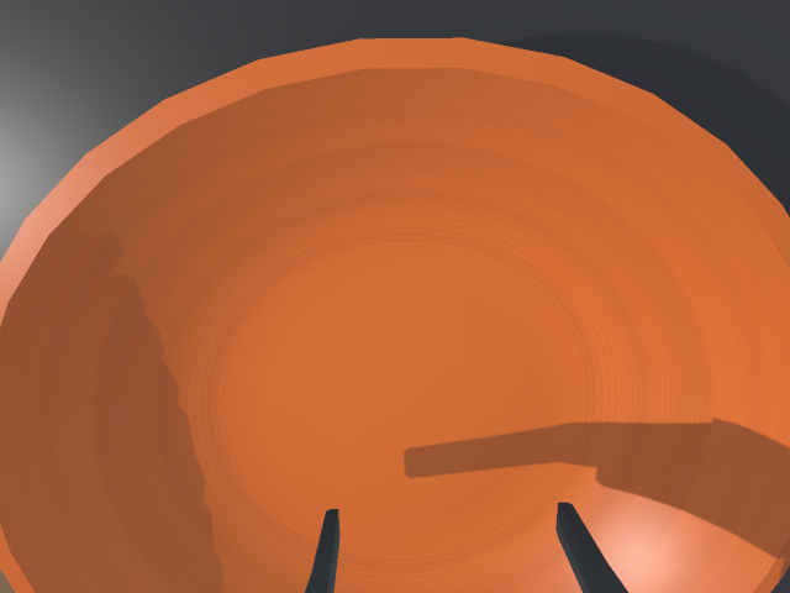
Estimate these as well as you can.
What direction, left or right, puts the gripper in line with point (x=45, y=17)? left
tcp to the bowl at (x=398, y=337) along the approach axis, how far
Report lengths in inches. 0.5 inches
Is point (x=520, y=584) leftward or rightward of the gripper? right
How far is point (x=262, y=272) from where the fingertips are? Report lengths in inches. 2.2 inches
